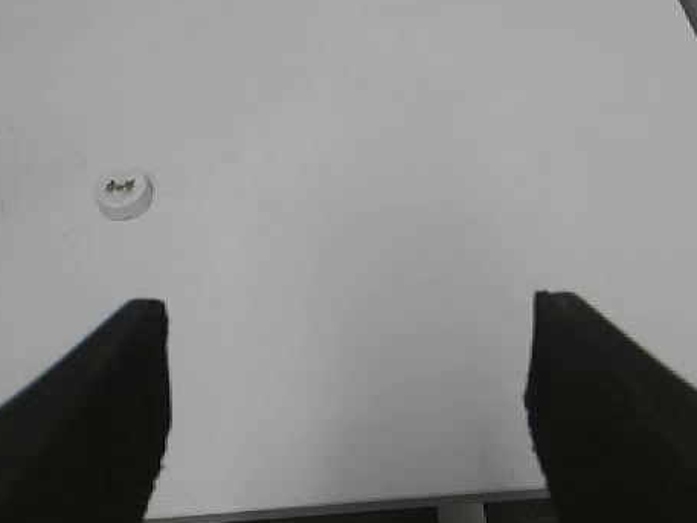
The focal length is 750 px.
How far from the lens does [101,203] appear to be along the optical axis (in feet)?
1.320

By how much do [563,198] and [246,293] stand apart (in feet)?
0.582

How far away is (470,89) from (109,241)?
0.744ft

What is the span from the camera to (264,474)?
0.338 meters

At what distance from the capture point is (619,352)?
0.323 feet

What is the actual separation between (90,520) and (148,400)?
0.072 feet

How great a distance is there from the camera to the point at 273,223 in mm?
403

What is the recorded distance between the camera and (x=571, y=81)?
447 mm

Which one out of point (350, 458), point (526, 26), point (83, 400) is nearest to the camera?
point (83, 400)

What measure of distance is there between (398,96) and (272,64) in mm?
84

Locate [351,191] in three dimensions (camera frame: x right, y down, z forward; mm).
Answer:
(2, -39, 412)

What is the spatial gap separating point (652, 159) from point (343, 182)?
0.173m

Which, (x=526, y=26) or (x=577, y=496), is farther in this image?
(x=526, y=26)

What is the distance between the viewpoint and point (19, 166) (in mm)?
428

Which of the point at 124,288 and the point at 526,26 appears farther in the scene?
the point at 526,26

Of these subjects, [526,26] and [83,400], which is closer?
[83,400]

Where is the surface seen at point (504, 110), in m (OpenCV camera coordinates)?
(0.092, -0.090, 0.438)

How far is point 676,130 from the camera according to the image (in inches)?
16.75

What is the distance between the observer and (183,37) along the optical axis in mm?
477

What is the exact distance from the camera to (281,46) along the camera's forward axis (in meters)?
0.470

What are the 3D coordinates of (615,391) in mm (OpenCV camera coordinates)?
(31, 15, 90)

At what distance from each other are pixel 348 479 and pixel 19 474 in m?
0.273

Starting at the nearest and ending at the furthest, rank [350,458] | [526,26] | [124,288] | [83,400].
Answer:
1. [83,400]
2. [350,458]
3. [124,288]
4. [526,26]
